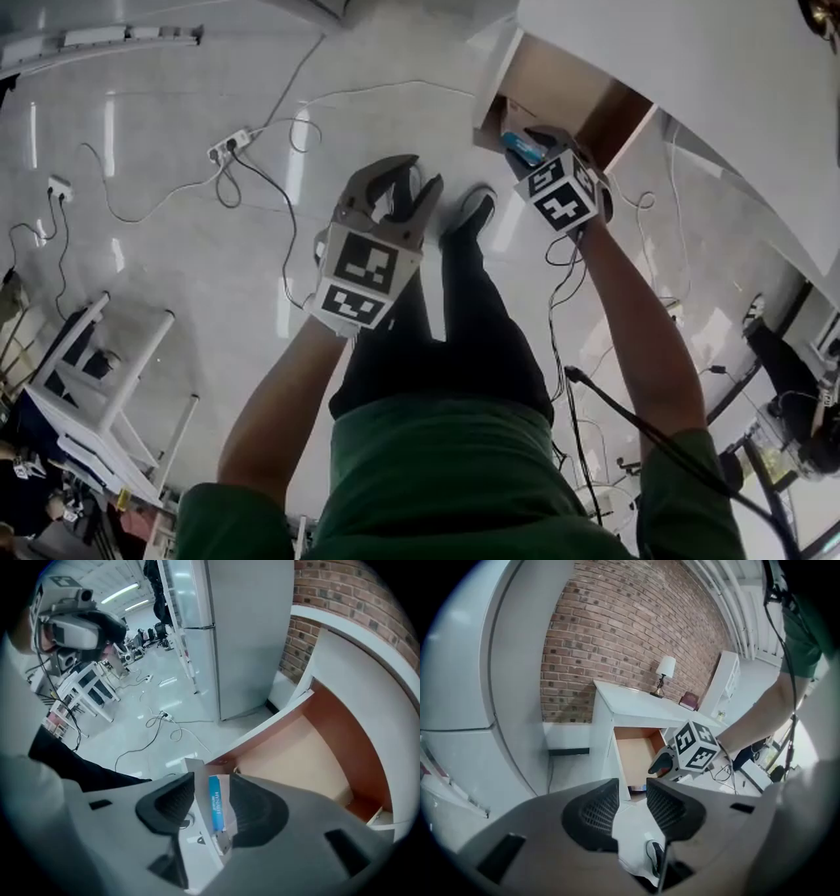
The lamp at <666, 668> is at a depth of 74.7 centimeters.
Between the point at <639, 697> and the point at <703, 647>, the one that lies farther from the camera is the point at <703, 647>.
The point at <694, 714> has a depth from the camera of 77.2 centimeters.
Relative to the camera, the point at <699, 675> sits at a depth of 119.2 centimeters.
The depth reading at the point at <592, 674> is 67.4 centimeters.
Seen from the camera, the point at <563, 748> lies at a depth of 83.2 centimeters.
